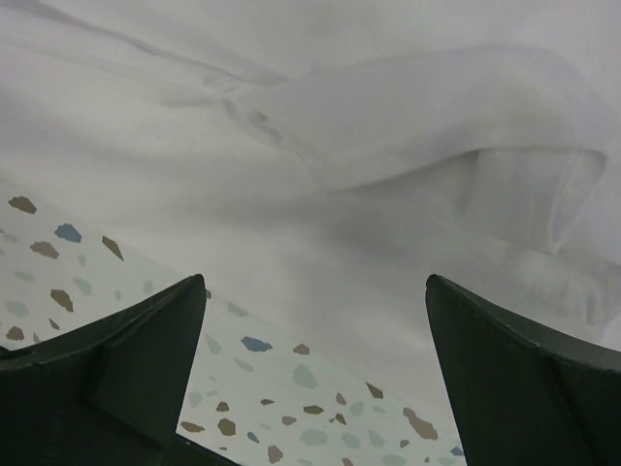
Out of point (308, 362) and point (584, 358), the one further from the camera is point (308, 362).
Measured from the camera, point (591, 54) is 141 mm away.
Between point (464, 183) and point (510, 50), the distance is 55 mm.
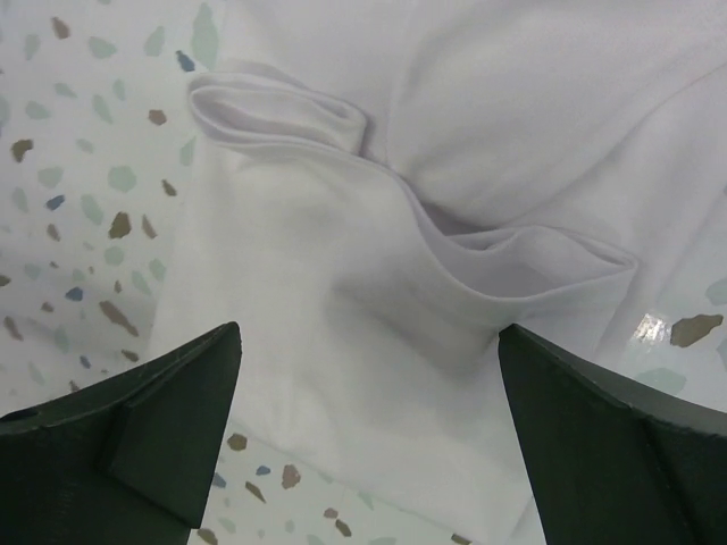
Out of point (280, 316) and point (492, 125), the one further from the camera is point (280, 316).
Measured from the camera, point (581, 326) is 179 mm away.
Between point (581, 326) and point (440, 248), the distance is 65 mm.
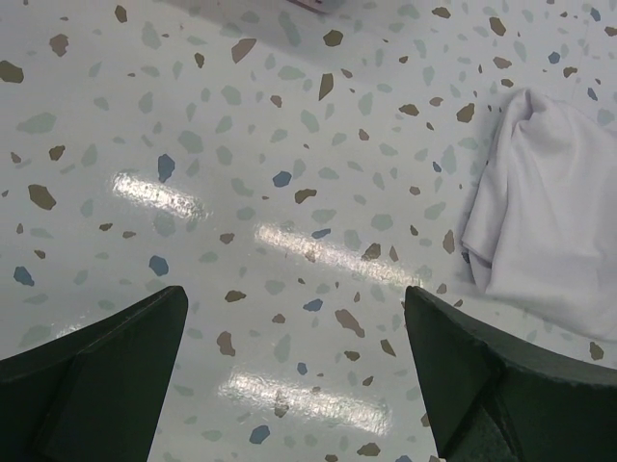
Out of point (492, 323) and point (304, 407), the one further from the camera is point (492, 323).
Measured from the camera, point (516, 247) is 346 mm away.
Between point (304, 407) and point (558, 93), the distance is 388 mm.
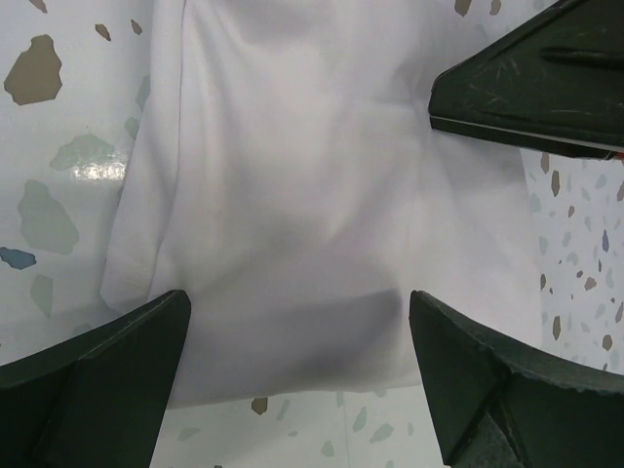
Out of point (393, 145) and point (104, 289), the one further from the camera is point (393, 145).
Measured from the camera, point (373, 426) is 217 mm away.
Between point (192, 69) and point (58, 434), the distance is 123 mm.
